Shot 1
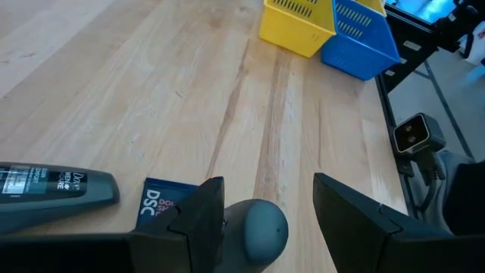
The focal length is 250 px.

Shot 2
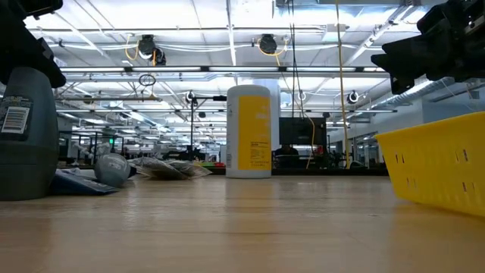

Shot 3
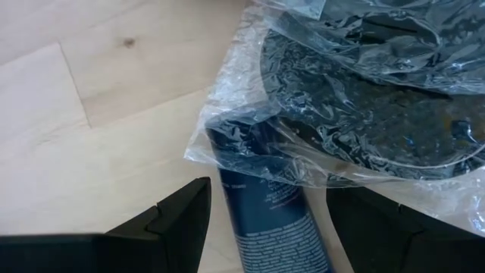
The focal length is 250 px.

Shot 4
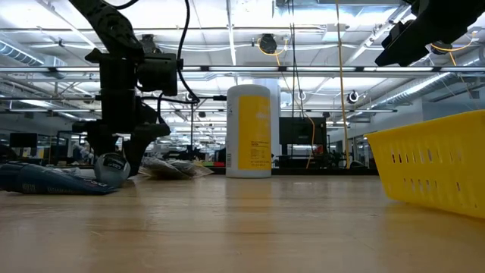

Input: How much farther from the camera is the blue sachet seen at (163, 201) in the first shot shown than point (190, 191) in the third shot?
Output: 11.3 centimetres
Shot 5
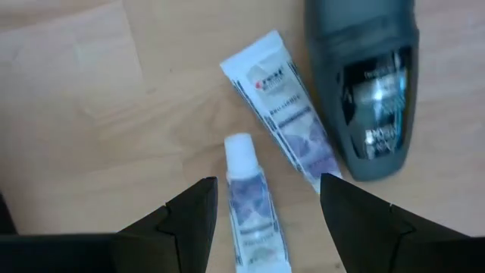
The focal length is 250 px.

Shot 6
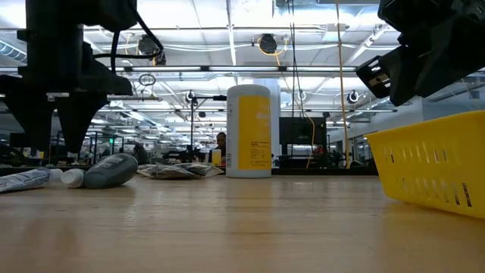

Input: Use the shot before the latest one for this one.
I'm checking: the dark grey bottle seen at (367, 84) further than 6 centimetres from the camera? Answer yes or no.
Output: yes
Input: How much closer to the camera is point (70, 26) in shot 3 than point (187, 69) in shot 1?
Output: 18.5 centimetres
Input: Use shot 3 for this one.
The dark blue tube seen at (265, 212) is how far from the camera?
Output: 9.5 centimetres
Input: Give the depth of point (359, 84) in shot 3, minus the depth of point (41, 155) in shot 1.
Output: -10.7 centimetres
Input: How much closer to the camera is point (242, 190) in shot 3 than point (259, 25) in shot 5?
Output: 4.2 centimetres
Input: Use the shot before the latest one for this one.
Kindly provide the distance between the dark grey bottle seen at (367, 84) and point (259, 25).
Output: 6.7 centimetres
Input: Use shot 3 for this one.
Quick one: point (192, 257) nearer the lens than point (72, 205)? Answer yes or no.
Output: yes
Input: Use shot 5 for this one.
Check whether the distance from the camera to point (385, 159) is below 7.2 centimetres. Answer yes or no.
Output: no
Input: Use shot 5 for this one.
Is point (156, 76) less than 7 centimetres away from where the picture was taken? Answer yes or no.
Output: no
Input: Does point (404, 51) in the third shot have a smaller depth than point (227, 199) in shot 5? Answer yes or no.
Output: yes
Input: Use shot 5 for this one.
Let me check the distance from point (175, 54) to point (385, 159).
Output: 12.9 centimetres
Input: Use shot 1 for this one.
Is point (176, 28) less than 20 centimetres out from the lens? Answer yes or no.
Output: no
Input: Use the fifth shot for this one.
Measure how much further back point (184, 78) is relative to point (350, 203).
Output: 6.8 centimetres
